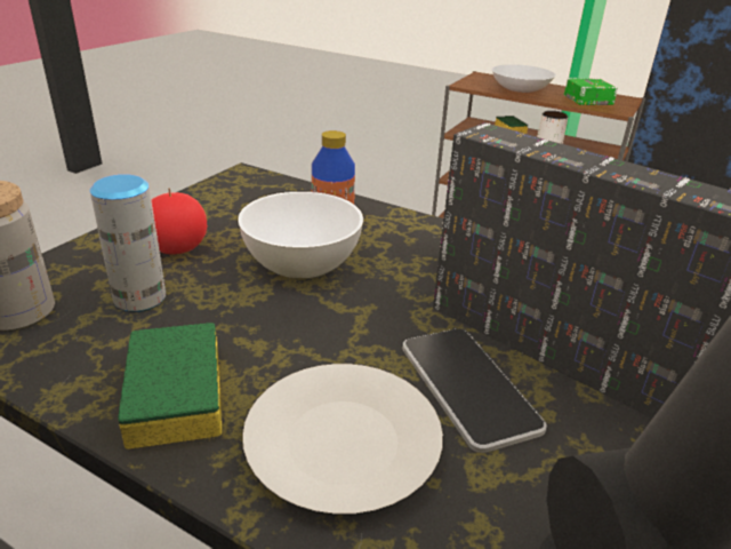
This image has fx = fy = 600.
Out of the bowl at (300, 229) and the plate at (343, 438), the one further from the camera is the bowl.
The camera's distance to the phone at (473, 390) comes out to 534 mm.
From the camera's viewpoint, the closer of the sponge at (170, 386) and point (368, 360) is the sponge at (170, 386).
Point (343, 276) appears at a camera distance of 704 mm.
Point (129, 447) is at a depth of 470 mm.
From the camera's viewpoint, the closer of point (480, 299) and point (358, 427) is point (358, 427).
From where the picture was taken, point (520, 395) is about 532 mm away.
